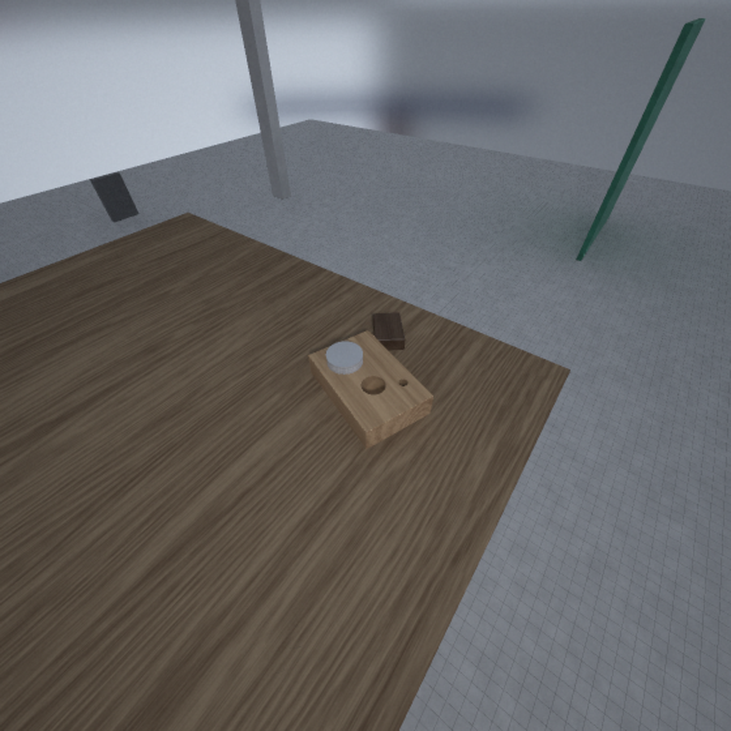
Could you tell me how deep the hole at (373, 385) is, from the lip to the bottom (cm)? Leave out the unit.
2.0
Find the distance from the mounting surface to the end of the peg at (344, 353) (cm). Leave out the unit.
1.3
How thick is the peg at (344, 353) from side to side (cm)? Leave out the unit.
4.5
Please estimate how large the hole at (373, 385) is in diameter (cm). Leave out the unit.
2.9
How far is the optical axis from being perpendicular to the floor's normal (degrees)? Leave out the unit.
46
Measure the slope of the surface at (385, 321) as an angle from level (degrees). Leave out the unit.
0
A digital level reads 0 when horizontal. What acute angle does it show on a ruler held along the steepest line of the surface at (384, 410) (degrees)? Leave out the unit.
0
